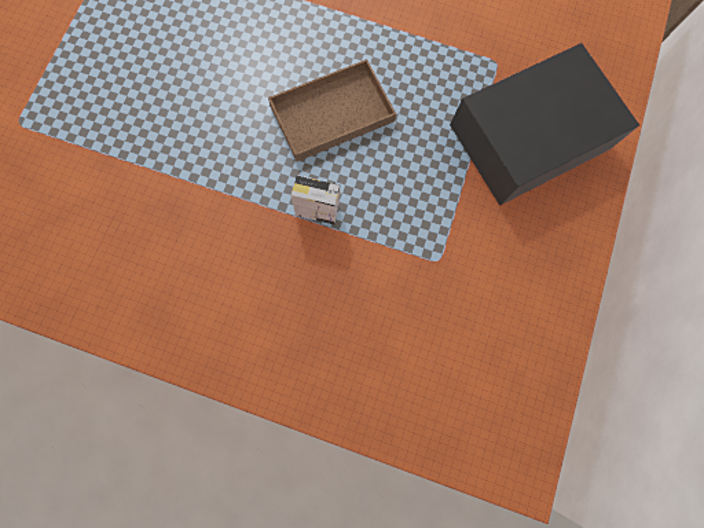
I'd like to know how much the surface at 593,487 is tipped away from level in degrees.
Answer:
90°.
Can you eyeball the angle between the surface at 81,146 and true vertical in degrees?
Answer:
87°.
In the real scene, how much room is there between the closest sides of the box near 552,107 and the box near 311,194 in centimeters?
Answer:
17.0 cm.
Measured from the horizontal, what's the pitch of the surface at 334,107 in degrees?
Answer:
0°.
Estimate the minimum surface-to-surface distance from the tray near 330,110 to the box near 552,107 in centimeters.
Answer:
6.8 cm.
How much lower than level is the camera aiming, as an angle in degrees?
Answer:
77°.
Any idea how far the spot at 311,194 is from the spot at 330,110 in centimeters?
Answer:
14.9 cm.
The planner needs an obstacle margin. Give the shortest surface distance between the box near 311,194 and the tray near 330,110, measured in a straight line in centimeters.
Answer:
4.5 cm.
